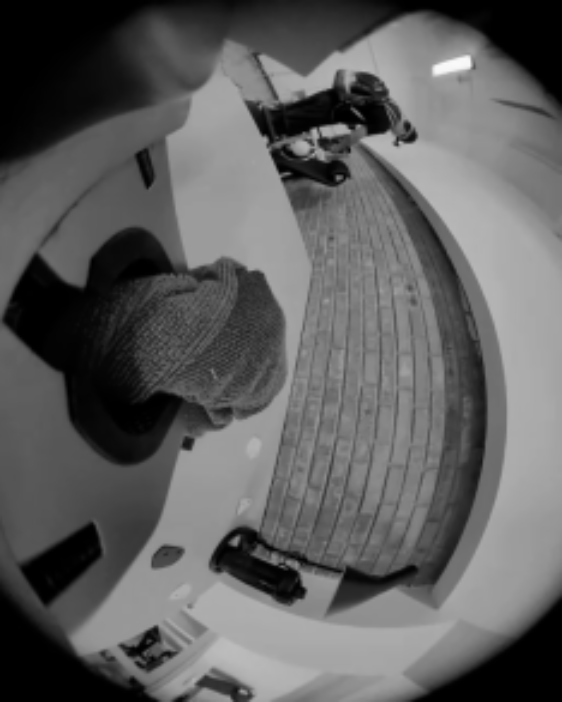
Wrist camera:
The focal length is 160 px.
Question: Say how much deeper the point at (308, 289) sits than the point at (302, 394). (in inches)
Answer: ~6.2 in

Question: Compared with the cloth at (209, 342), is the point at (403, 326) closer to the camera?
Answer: No

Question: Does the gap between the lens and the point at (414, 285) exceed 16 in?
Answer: Yes

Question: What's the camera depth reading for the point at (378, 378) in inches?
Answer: ~19.8 in

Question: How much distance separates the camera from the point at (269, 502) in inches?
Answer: ~17.9 in

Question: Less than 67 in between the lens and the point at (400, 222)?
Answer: Yes

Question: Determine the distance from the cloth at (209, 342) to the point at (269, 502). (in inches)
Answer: ~25.9 in

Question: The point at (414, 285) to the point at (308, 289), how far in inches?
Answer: ~18.5 in

